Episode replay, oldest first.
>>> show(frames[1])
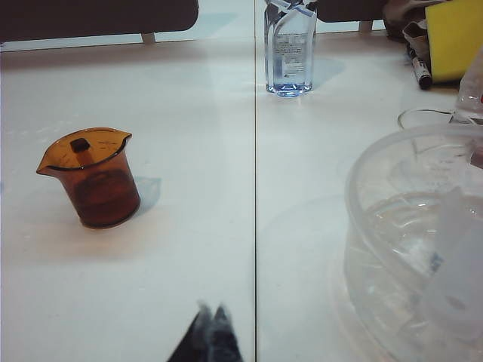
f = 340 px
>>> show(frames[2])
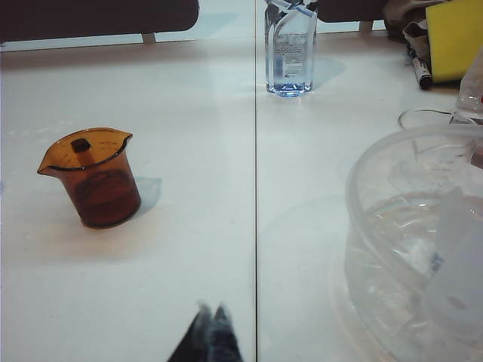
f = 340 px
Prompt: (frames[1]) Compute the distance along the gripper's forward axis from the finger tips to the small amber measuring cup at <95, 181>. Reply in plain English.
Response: 151 millimetres more.

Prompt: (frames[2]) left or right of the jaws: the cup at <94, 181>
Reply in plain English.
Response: I'm going with left.

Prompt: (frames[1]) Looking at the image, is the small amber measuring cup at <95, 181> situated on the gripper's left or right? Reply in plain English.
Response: Left, no doubt.

